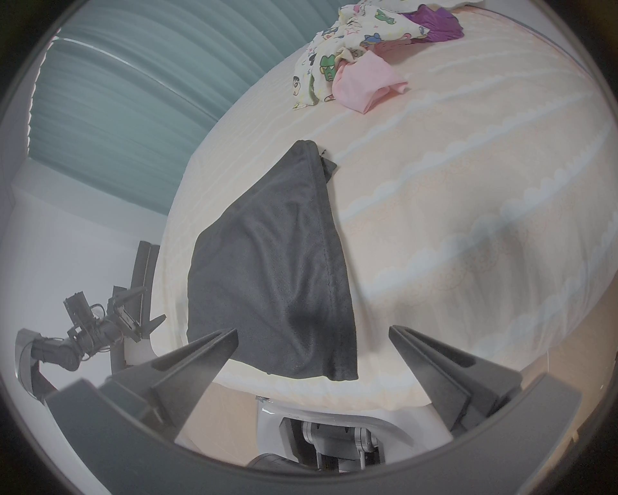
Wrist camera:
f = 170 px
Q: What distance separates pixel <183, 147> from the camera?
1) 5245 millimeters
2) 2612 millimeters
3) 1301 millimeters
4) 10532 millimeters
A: 3
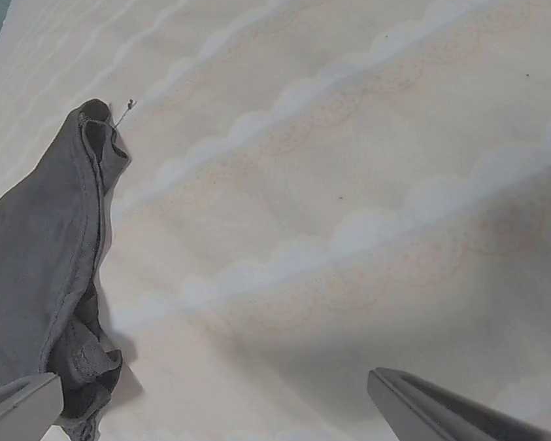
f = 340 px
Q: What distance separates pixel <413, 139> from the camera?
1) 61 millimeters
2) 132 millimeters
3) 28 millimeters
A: 2
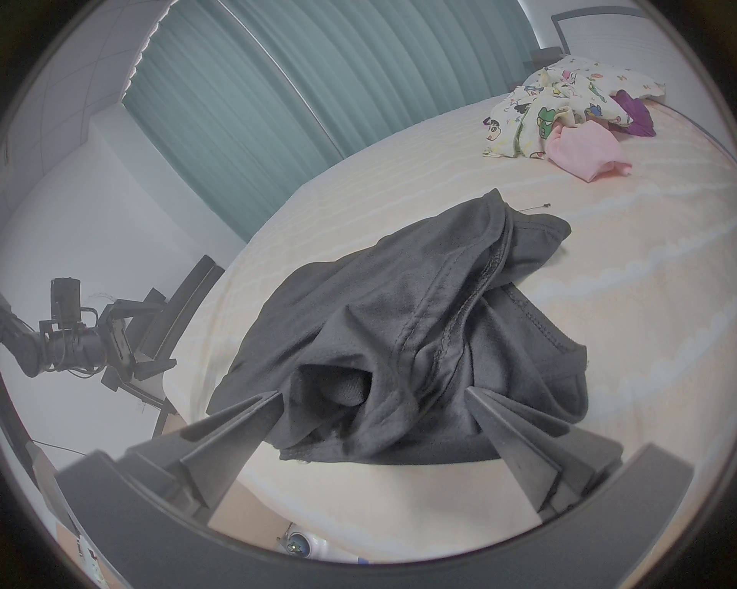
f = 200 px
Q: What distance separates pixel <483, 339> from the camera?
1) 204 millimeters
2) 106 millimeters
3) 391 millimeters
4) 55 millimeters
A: 2
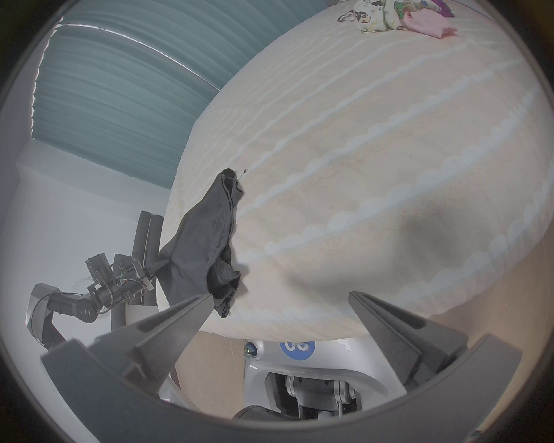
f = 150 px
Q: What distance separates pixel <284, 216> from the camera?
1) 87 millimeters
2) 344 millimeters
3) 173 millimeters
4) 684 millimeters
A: 3
